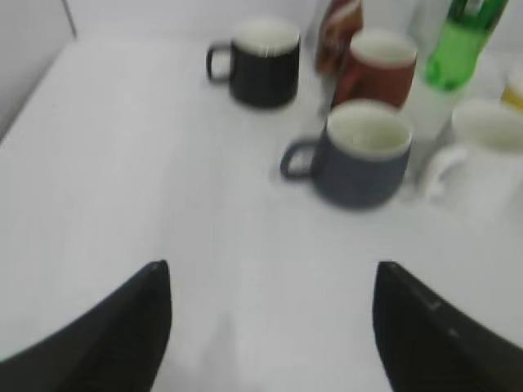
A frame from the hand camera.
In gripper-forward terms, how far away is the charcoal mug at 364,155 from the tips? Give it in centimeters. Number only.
22.7
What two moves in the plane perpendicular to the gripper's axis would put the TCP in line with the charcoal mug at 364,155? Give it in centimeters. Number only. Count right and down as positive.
8.3, 2.9
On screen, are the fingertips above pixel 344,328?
yes
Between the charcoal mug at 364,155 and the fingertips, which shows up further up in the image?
the charcoal mug at 364,155
